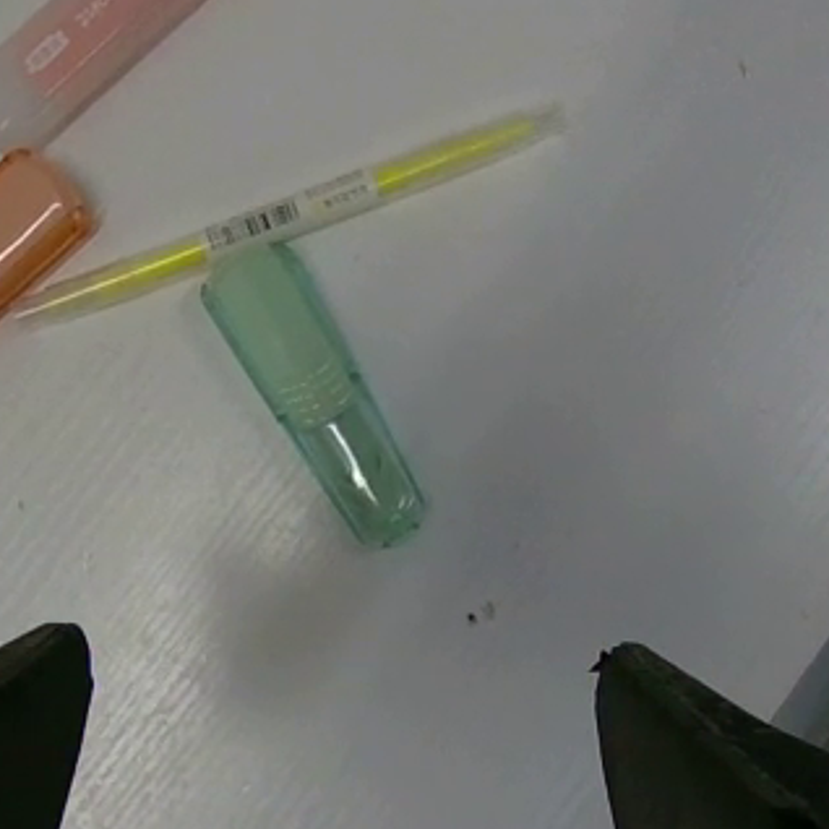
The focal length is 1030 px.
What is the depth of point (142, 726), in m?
0.275
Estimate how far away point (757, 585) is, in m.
0.280
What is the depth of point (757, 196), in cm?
27.7
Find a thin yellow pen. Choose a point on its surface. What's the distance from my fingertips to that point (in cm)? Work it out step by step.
Where the fingertips would meet: pixel (336, 661), depth ~ 14.9 cm
Thin yellow pen: pixel (363, 191), depth ~ 27.1 cm
Ahead = object depth - fingertip depth = 27.1 - 14.9 = 12.2 cm
Right of the fingertips ~ 0.2 cm
Down from the fingertips ~ -11.1 cm
Straight-line distance = sqrt(ahead**2 + right**2 + down**2) = sqrt(12.2**2 + 0.2**2 + (-11.1)**2) = 16.5 cm
